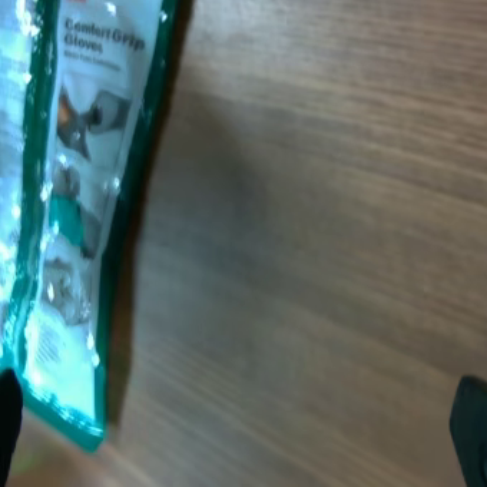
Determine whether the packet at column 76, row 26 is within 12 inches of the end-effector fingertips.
yes
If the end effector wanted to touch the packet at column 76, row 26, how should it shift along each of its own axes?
left: 3.0 inches, up: 2.6 inches and forward: 6.4 inches
